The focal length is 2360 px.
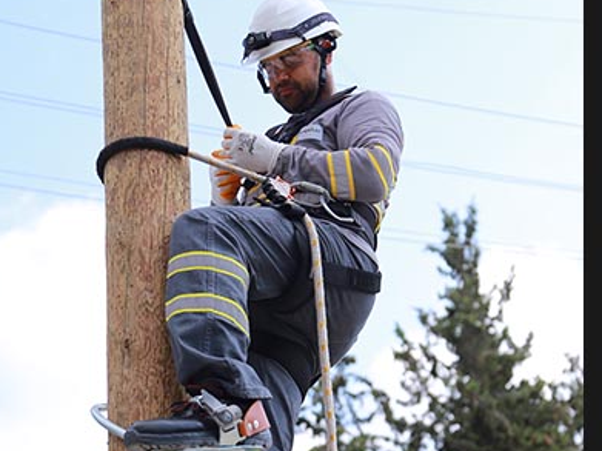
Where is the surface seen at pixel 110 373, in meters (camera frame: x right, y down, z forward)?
(-0.46, 0.35, 5.63)

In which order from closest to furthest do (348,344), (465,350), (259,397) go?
1. (259,397)
2. (348,344)
3. (465,350)

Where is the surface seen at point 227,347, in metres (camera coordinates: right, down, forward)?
(-0.17, 0.28, 5.53)

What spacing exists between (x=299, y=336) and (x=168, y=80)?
0.87 meters

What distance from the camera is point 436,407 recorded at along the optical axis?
35870 millimetres

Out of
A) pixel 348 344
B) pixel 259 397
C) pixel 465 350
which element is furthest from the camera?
pixel 465 350

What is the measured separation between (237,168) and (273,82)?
3.47 feet

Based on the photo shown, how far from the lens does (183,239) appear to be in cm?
565

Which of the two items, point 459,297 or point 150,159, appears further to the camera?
point 459,297

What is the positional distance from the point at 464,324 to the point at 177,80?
31307mm

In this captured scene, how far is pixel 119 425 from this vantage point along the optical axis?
5.54 m

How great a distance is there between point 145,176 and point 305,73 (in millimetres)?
1432

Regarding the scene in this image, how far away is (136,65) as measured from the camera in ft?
19.4

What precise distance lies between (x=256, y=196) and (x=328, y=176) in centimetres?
45

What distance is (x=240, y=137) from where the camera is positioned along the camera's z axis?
6.39 meters

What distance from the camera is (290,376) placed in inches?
255

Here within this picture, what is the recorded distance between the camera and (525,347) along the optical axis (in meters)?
37.0

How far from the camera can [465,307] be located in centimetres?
3739

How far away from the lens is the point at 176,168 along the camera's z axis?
5874 mm

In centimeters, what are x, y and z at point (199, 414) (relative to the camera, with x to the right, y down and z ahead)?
(-23, 43, 542)

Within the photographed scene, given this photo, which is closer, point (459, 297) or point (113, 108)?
point (113, 108)

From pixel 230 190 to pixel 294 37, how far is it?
494mm

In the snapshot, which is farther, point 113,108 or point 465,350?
point 465,350
